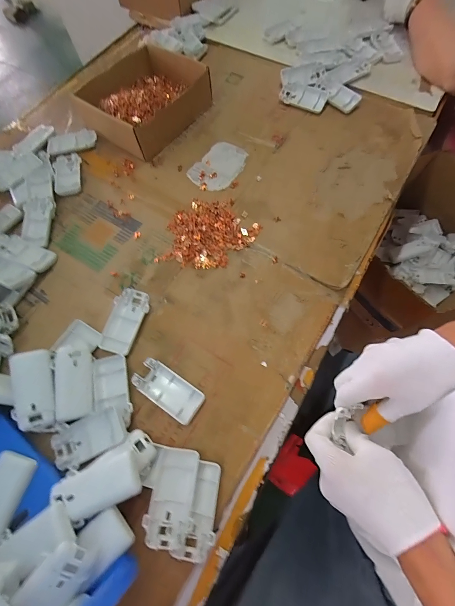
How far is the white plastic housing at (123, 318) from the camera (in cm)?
43.3
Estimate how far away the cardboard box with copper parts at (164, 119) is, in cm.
58.2
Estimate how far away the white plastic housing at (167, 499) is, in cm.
33.6
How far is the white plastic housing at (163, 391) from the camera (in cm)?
39.6
